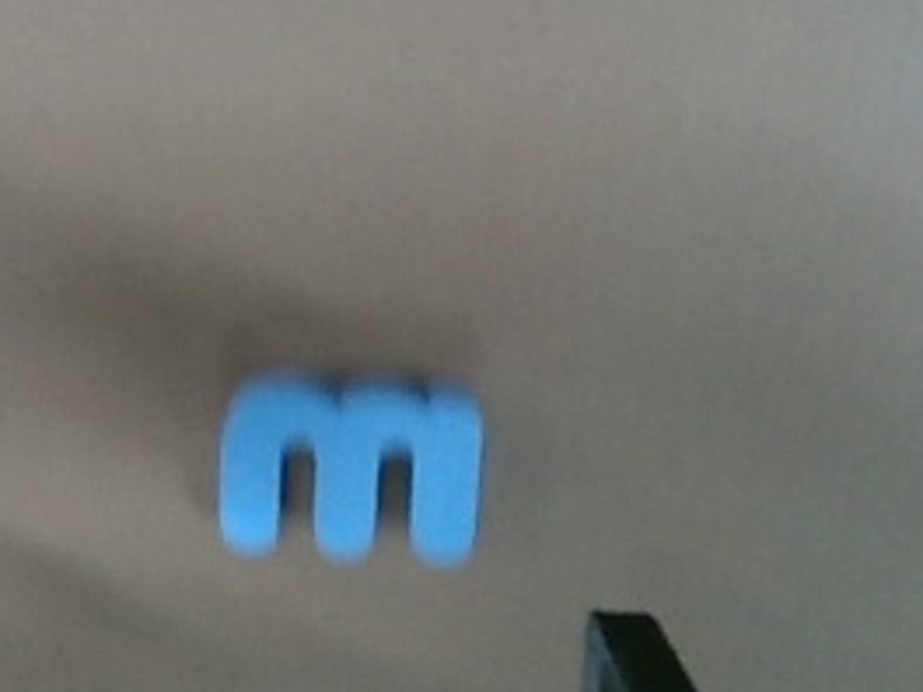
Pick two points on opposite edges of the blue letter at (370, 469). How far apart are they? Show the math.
Actual size ≈ 3.8 cm
Edge pixels: (217, 461), (482, 476)
Size in pixels = √((482 - 217)² + (476 - 461)²) = 265 px
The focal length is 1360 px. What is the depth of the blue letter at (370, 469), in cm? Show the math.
Depth = focal length · actual size / size in pixels = 1360 · 3.8 / 265 = 19.5 cm
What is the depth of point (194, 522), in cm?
20.4
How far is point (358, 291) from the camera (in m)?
0.196
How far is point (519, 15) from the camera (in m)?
0.188
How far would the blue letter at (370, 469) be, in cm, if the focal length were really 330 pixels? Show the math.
Depth = focal length · actual size / size in pixels = 330 · 3.8 / 265 = 4.7 cm
